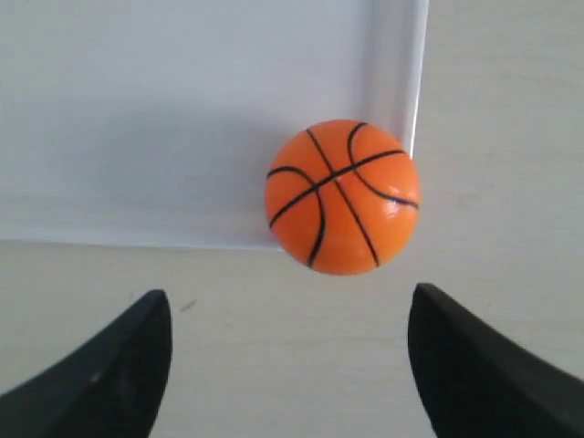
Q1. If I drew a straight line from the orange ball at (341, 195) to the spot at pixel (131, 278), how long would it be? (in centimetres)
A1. Approximately 12.0 centimeters.

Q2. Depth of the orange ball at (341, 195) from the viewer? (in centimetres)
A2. Approximately 14.9 centimeters.

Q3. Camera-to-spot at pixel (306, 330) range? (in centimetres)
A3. Approximately 21.9 centimeters.

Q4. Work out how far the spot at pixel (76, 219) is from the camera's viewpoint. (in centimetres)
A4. Approximately 20.7 centimeters.

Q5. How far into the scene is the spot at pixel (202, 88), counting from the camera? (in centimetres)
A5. Approximately 20.1 centimeters.

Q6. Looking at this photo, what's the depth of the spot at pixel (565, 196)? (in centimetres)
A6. Approximately 21.2 centimeters.

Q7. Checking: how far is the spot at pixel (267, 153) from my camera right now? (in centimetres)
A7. Approximately 20.6 centimeters.

